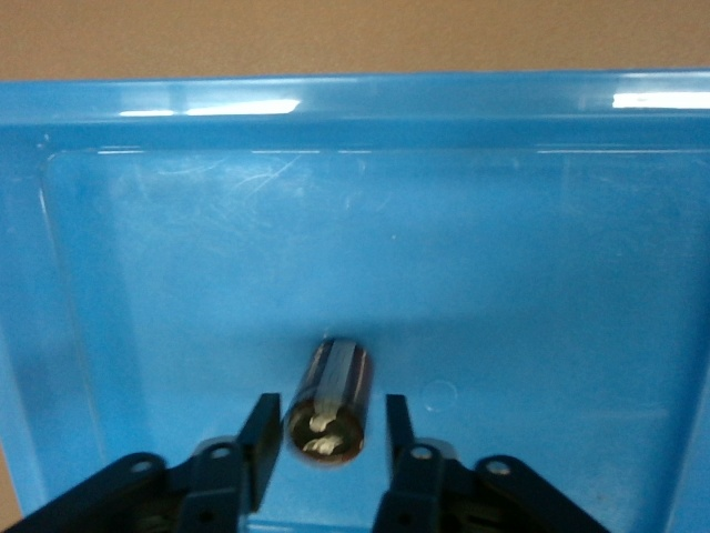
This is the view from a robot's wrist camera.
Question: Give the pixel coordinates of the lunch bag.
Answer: not in frame

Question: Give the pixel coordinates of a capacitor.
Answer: <330, 403>

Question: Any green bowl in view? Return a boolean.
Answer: false

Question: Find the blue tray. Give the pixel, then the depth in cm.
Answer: <499, 255>, 17.5cm

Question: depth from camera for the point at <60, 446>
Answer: approx. 20.0cm

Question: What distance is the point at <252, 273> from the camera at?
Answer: approx. 18.6cm

